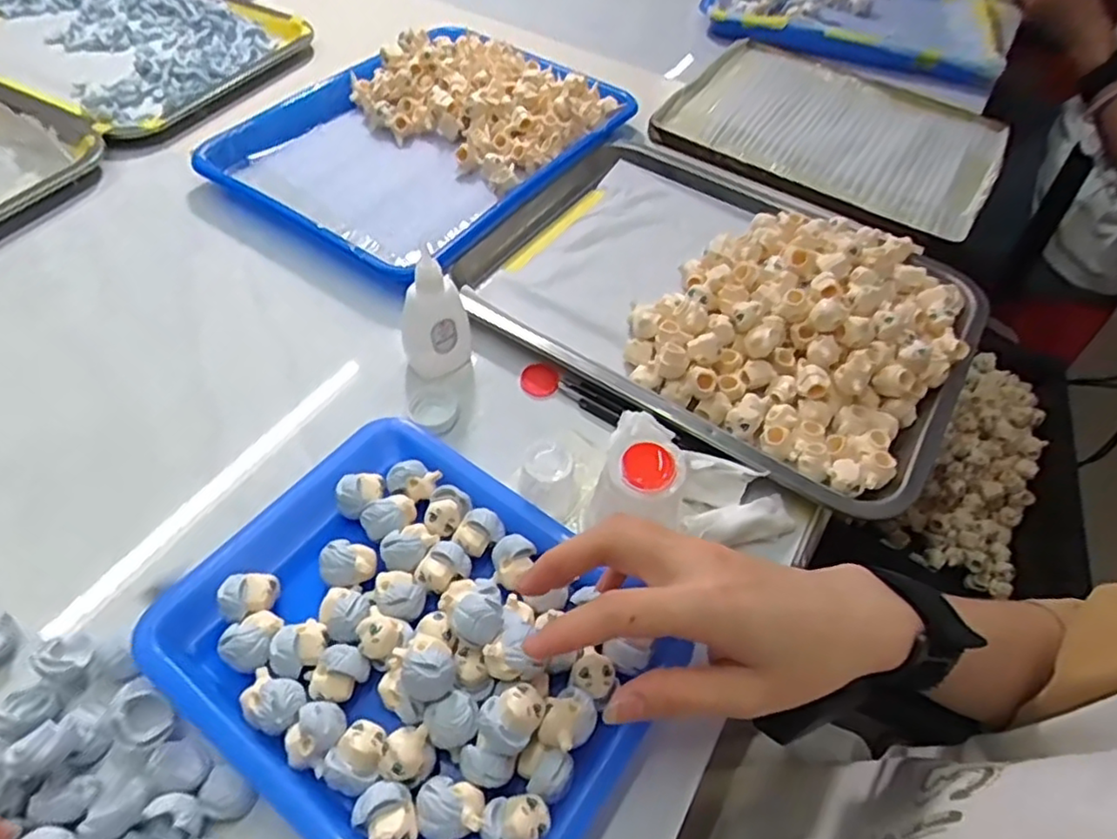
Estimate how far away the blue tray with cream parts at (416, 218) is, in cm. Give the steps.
Opposite edges: (193, 168), (636, 104)
Real size ≈ 39.0 cm
Apparent size = sqrt((636 - 193)^2 + (168 - 104)^2) = 448 px
Focal length ≈ 650 px
Depth = focal length * real size / apparent size = 650 * 39.0 / 448 = 56.6 cm
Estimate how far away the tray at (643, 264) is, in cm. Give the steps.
Opposite edges: (472, 247), (929, 475)
Real size ≈ 37.5 cm
Apparent size = sqrt((929 - 472)^2 + (475 - 247)^2) = 511 px
Depth = focal length * real size / apparent size = 650 * 37.5 / 511 = 47.7 cm
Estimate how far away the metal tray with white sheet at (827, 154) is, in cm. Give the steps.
Opposite edges: (677, 90), (988, 197)
Real size ≈ 33.5 cm
Apparent size = sqrt((988 - 677)^2 + (197 - 90)^2) = 329 px
Depth = focal length * real size / apparent size = 650 * 33.5 / 329 = 66.2 cm
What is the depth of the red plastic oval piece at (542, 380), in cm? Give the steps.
Opposite edges: (519, 379), (560, 379)
Real size ≈ 2.8 cm
Apparent size = 560 - 519 = 41 px
Depth = focal length * real size / apparent size = 650 * 2.8 / 41 = 44.4 cm
